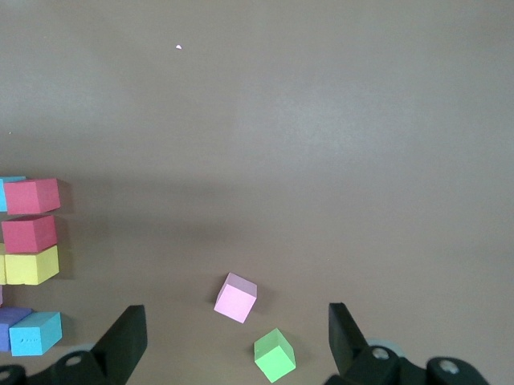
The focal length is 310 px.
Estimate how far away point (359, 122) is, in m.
0.588
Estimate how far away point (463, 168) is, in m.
0.597
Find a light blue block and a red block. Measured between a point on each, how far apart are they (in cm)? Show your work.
Light blue block: at (38, 332), depth ≈ 59.1 cm
Red block: at (27, 234), depth ≈ 56.7 cm
Difference in the image plane ≈ 19.1 cm
Depth difference = 59.1 − 56.7 = 2.4 cm
Total distance = √(difference in the image plane² + depth difference²) = √(19.1² + 2.4²) = 19.3 cm
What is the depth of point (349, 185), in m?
0.606
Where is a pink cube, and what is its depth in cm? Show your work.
Position in the image: (238, 294)
Edge pixels: (227, 316), (245, 280)
Span in the image = √((245 − 227)² + (316 − 280)²) = 40 px
Physical span ≈ 7.7 cm
Depth = focal length × physical span ÷ span in the image = 310 × 7.7 ÷ 40 = 59.7 cm
